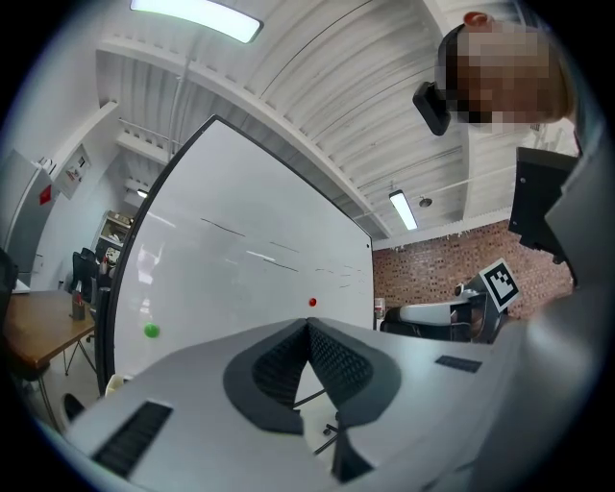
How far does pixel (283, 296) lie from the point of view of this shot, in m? 0.47 m
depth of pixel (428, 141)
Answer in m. 1.38 m
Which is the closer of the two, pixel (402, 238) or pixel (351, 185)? pixel (351, 185)
